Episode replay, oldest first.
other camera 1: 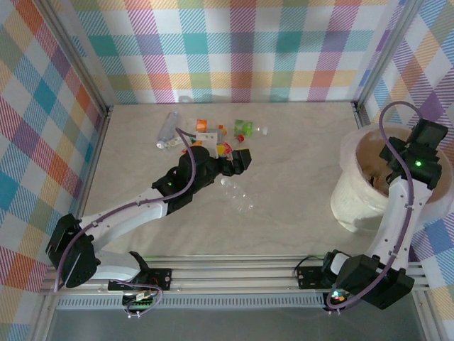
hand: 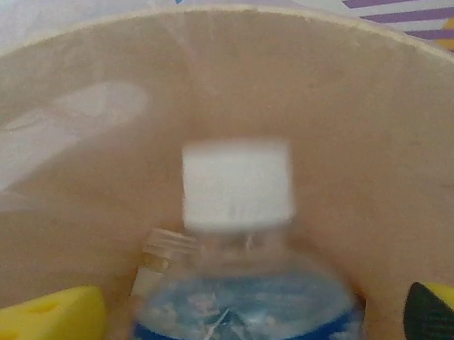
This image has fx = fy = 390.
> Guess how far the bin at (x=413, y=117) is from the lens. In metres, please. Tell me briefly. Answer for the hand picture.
I'd estimate 0.13m.
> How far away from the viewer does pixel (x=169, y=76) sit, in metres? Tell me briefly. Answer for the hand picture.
It's 0.14m away.
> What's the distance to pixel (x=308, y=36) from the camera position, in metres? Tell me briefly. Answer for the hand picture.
Close to 0.13m.
